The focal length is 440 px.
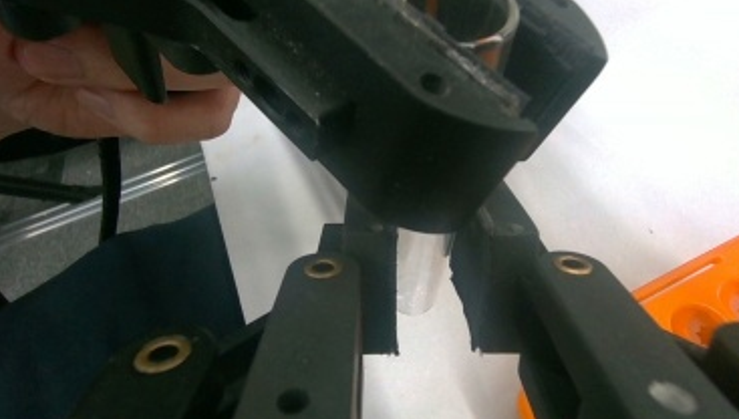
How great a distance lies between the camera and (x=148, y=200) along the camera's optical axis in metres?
1.238

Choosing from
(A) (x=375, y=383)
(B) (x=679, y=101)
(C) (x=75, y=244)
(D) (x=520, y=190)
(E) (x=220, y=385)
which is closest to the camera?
(E) (x=220, y=385)

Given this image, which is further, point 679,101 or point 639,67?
point 639,67

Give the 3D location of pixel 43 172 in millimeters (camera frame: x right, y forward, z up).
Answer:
(-968, 1338, 111)

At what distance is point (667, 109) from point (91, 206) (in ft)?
4.523

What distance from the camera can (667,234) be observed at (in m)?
0.221

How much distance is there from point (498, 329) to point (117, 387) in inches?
2.41

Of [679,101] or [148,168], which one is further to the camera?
[148,168]

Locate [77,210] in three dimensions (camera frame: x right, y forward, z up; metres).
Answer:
(-0.811, 1.249, -0.002)

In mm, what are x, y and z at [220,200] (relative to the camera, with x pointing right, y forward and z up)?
(-95, 285, 6)

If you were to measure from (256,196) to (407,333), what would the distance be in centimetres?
13.3

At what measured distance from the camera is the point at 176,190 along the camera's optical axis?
4.081 feet

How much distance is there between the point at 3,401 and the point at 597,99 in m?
0.414

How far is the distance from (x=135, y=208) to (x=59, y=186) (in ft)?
0.713

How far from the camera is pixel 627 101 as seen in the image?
0.284 meters

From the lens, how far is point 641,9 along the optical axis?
34.6cm

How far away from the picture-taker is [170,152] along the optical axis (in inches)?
52.52

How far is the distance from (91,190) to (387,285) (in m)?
1.412

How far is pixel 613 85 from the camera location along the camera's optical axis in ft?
0.970

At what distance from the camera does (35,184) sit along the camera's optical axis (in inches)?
46.88

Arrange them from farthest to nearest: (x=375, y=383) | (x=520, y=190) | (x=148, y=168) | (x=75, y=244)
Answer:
1. (x=148, y=168)
2. (x=75, y=244)
3. (x=520, y=190)
4. (x=375, y=383)

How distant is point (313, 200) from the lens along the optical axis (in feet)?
0.897
